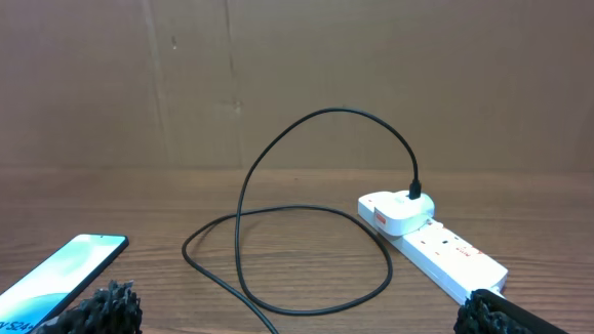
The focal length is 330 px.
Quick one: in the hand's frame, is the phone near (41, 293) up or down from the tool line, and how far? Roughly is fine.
down: 18 cm
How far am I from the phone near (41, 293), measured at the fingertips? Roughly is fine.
38 cm
